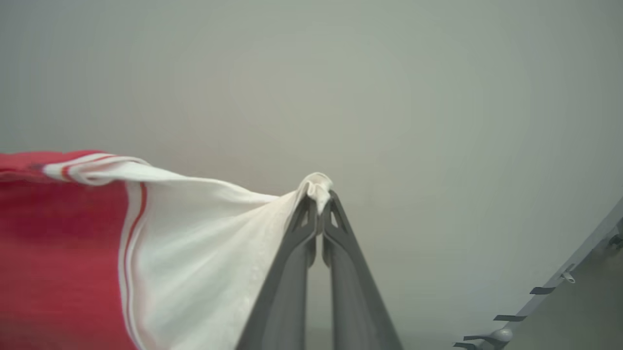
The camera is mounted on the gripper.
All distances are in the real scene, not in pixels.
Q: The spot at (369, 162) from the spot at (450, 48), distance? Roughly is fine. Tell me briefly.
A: About 0.15m, straight-line.
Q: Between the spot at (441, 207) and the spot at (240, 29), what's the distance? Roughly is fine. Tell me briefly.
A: Close to 0.33m.
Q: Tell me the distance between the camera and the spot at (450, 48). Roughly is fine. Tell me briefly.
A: Roughly 0.26m from the viewpoint.
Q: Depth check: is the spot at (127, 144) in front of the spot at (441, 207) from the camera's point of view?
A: yep
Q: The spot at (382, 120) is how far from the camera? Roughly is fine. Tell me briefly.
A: It's roughly 0.26m from the lens.
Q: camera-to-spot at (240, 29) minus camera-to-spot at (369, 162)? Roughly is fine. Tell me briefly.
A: Around -0.07m, I think.
